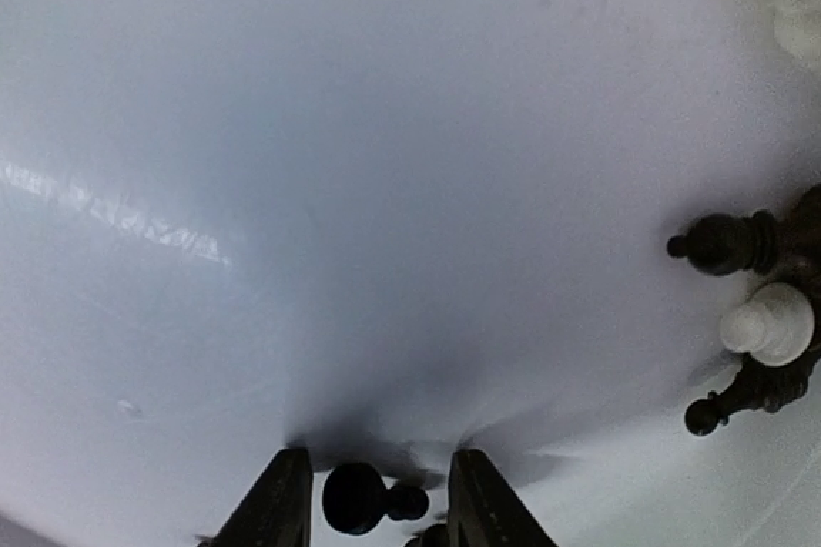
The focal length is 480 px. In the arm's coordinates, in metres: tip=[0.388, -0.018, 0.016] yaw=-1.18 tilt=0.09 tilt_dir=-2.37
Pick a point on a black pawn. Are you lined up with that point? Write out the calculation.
Black pawn: pixel (357, 502)
Where the gripper would land: (380, 476)
Error right in the picture ~ -0.004 m
Error up in the picture ~ 0.003 m
Picture right, in the arm's axes = (cos(yaw), sin(yaw)) = (cos(-1.18), sin(-1.18)) = (0.381, -0.925)
Picture up, in the arm's axes = (-sin(yaw), cos(yaw)) = (0.925, 0.381)
Move = error right * picture right + error up * picture up = -0.004 * (0.381, -0.925) + 0.003 * (0.925, 0.381) = (0.001, 0.005) m
Goal = tip + move = (0.388, -0.018) + (0.001, 0.005) = (0.389, -0.013) m
Length of the move = sqrt(0.001**2 + 0.005**2) = 0.005 m
Lined up (within 0.02 m)? 0.005 < 0.02, so yes
